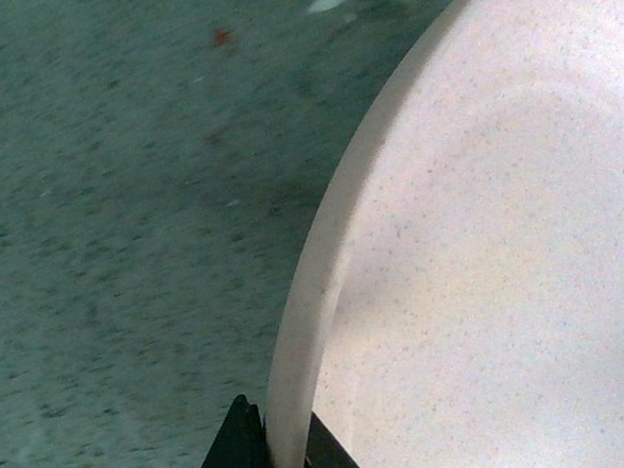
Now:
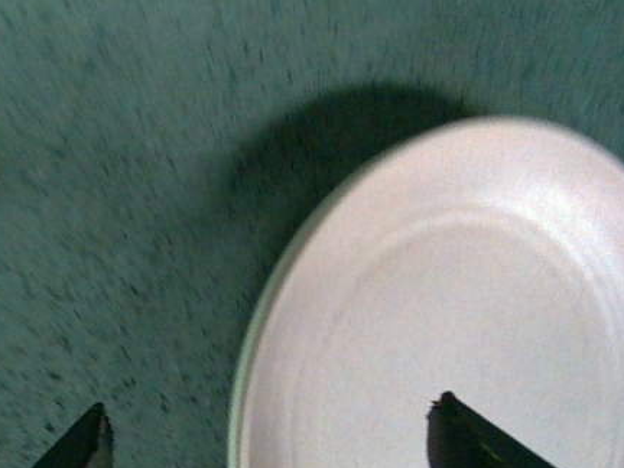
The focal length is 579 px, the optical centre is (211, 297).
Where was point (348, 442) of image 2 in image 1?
out of view
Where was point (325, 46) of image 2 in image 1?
out of view
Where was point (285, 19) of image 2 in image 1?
out of view
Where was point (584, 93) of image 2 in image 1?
out of view
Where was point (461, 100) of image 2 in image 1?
out of view
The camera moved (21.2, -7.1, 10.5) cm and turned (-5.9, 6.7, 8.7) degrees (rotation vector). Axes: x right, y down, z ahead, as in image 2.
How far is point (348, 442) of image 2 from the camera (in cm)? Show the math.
Match in image 1: out of view, so can't triangulate
Estimated depth ≈ 21.3 cm
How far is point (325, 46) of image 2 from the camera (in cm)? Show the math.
Match in image 1: out of view, so can't triangulate
Estimated depth ≈ 22.9 cm
